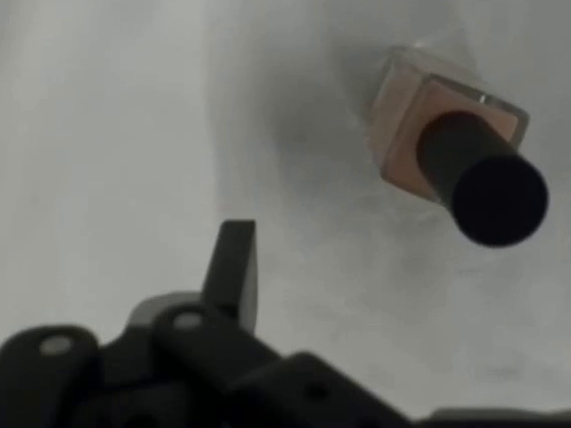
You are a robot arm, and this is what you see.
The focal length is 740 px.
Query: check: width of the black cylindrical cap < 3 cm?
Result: yes
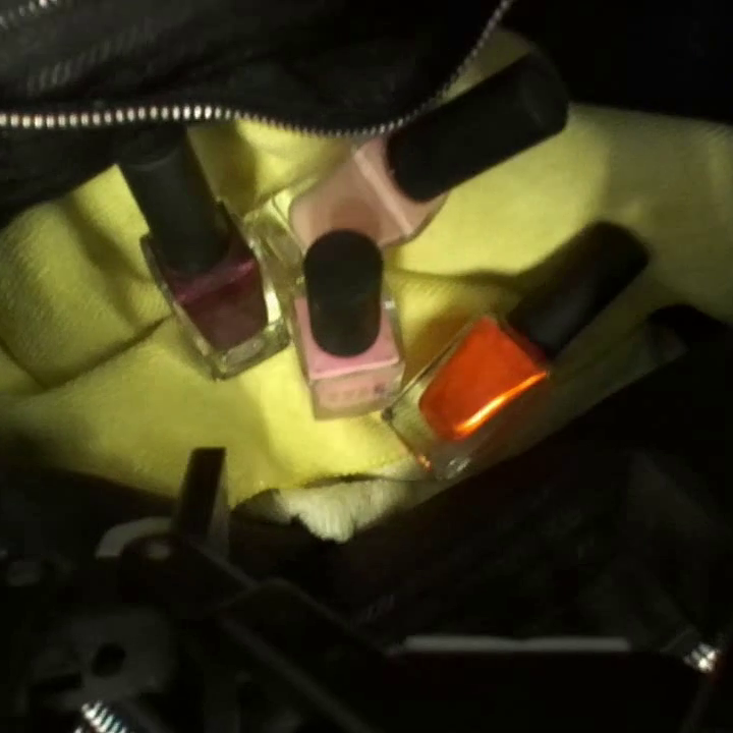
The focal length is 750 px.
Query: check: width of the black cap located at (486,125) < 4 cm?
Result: yes
